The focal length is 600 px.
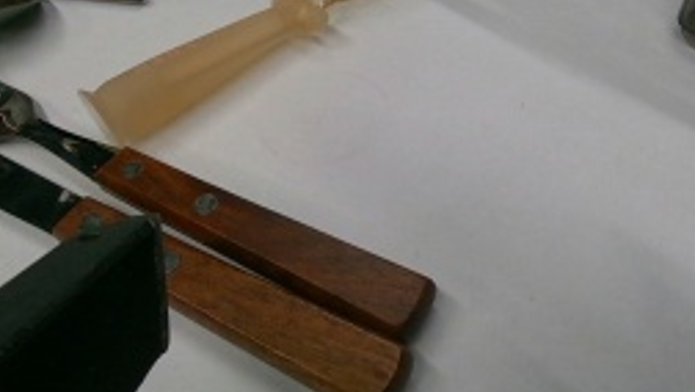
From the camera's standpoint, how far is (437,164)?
0.533 feet

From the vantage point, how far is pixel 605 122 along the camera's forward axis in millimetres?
164

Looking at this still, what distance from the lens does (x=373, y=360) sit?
121 millimetres

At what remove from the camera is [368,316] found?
12.9 cm

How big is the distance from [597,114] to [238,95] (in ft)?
0.355

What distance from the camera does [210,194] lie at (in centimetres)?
15.3

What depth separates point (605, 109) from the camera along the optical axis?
16.7 cm

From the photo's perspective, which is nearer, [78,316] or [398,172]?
[78,316]

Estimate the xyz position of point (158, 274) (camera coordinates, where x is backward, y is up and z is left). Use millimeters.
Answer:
(-79, -10, 24)

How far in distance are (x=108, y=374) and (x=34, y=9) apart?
0.214 metres

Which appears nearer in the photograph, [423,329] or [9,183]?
[423,329]

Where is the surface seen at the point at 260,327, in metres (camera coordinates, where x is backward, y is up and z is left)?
(-0.129, -0.028, 0.018)

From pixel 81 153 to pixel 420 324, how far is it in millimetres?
109

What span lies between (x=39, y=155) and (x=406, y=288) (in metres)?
0.122

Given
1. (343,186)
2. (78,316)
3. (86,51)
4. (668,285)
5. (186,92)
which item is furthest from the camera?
(86,51)

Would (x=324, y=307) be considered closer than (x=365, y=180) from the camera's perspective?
Yes

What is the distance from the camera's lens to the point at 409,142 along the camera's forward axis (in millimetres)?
169

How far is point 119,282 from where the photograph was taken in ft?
0.234

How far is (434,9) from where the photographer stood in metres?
0.205

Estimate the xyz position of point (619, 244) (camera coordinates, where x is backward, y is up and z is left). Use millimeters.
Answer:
(-140, -12, -65)

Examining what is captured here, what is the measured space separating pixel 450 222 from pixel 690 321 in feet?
0.191

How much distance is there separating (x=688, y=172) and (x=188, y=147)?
13.8 centimetres

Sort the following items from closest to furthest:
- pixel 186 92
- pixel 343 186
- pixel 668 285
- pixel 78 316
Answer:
pixel 78 316
pixel 668 285
pixel 343 186
pixel 186 92
